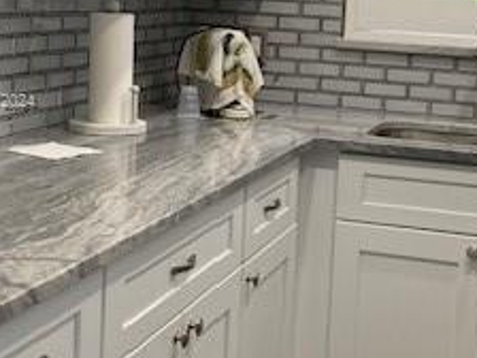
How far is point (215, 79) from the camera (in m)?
3.227
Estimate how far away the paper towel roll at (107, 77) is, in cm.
275.5
